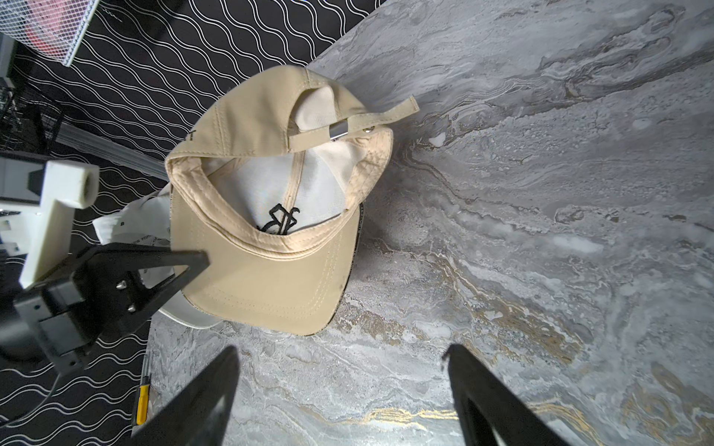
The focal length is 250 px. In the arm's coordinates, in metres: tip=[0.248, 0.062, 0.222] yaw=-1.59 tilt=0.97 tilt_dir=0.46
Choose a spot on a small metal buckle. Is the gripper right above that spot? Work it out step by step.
Small metal buckle: pixel (338, 129)
Spot straight below the gripper: (460, 335)
Offset right in the image ≈ -0.053 m
Offset up in the image ≈ 0.167 m
Image right, in the arm's axes = (cos(yaw), sin(yaw)) = (cos(-1.59), sin(-1.59)) = (-0.019, -1.000)
Image up, in the arm's axes = (-sin(yaw), cos(yaw)) = (1.000, -0.019)
Move = offset right * image right + offset up * image up = -0.053 * (-0.019, -1.000) + 0.167 * (1.000, -0.019) = (0.168, 0.050) m
Goal = tip + move = (0.248, 0.062) + (0.168, 0.050) = (0.416, 0.112) m
Distance to move = sqrt(0.168^2 + 0.050^2) = 0.175 m
Lined up (within 0.02 m)? 0.175 >= 0.02, so no
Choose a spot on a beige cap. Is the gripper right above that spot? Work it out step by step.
Beige cap: pixel (276, 166)
Spot straight below the gripper: (460, 335)
Offset right in the image ≈ -0.145 m
Offset up in the image ≈ 0.165 m
Image right, in the arm's axes = (cos(yaw), sin(yaw)) = (cos(-1.59), sin(-1.59)) = (-0.019, -1.000)
Image up, in the arm's axes = (-sin(yaw), cos(yaw)) = (1.000, -0.019)
Move = offset right * image right + offset up * image up = -0.145 * (-0.019, -1.000) + 0.165 * (1.000, -0.019) = (0.168, 0.142) m
Goal = tip + move = (0.248, 0.062) + (0.168, 0.142) = (0.416, 0.204) m
Distance to move = sqrt(0.168^2 + 0.142^2) = 0.220 m
Lined up (within 0.02 m)? 0.220 >= 0.02, so no
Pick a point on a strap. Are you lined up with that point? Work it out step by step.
Strap: pixel (363, 121)
Spot straight below the gripper: (460, 335)
Offset right in the image ≈ -0.030 m
Offset up in the image ≈ 0.169 m
Image right, in the arm's axes = (cos(yaw), sin(yaw)) = (cos(-1.59), sin(-1.59)) = (-0.019, -1.000)
Image up, in the arm's axes = (-sin(yaw), cos(yaw)) = (1.000, -0.019)
Move = offset right * image right + offset up * image up = -0.030 * (-0.019, -1.000) + 0.169 * (1.000, -0.019) = (0.170, 0.027) m
Goal = tip + move = (0.248, 0.062) + (0.170, 0.027) = (0.418, 0.089) m
Distance to move = sqrt(0.170^2 + 0.027^2) = 0.172 m
Lined up (within 0.02 m)? 0.172 >= 0.02, so no
